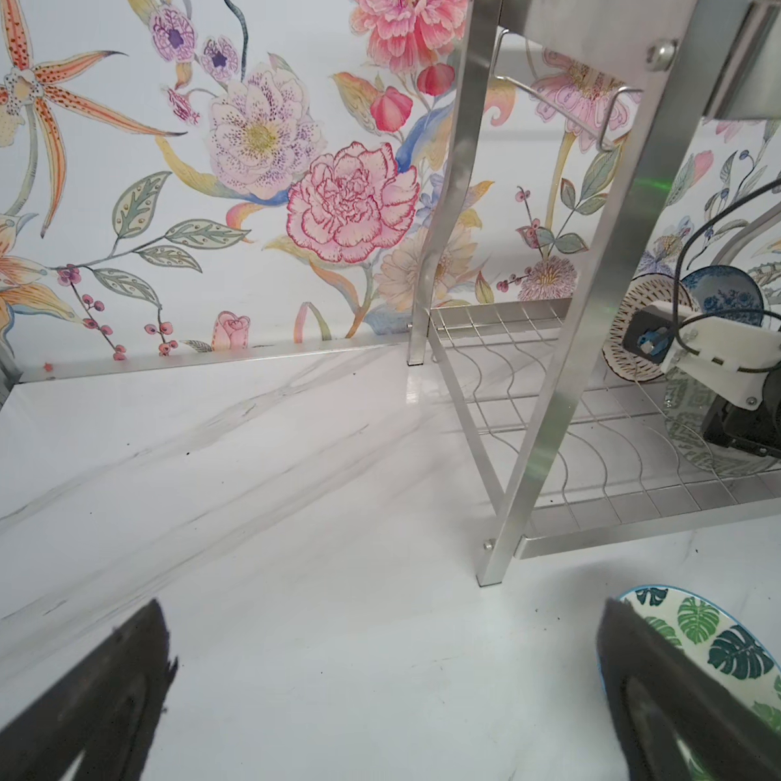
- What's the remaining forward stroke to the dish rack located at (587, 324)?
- 13.1 cm
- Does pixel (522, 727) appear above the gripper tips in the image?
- no
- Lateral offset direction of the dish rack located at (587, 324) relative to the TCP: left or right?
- right
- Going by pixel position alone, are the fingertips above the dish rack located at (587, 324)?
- no
